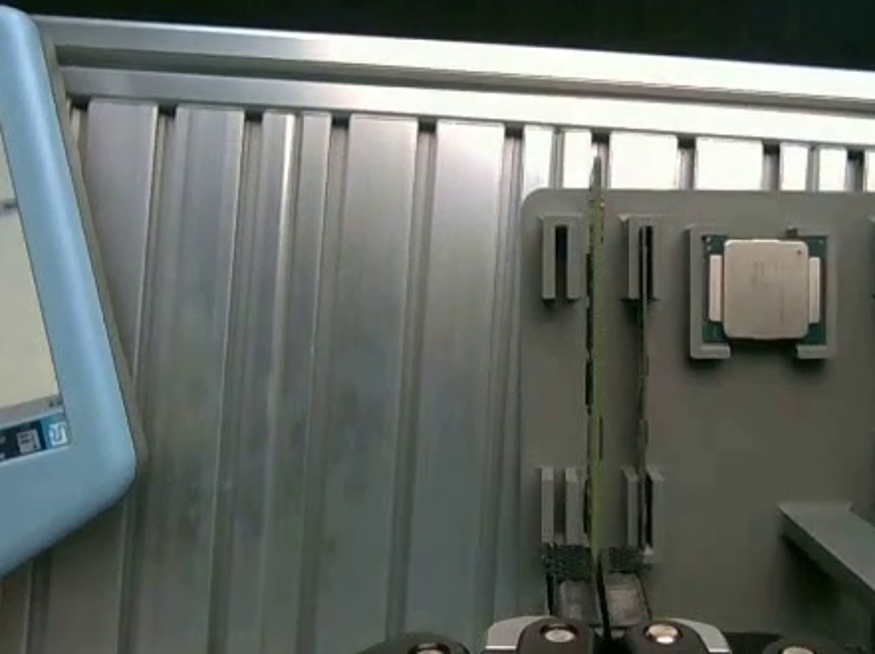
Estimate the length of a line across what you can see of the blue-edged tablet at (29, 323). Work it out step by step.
Actual size ≈ 21.5 cm
Opposite edges: (29, 22), (29, 555)
Size in the image = 555 - 22 = 533 px
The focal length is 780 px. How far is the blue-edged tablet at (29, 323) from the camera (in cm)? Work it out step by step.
Distance = focal length × actual size / size in the image = 780 × 21.5 / 533 = 31.5 cm
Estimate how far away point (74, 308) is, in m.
0.311
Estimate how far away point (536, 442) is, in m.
0.347
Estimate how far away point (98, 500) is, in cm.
30.6
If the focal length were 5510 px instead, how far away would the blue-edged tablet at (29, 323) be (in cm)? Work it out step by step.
Distance = focal length × actual size / size in the image = 5510 × 21.5 / 533 = 222.3 cm
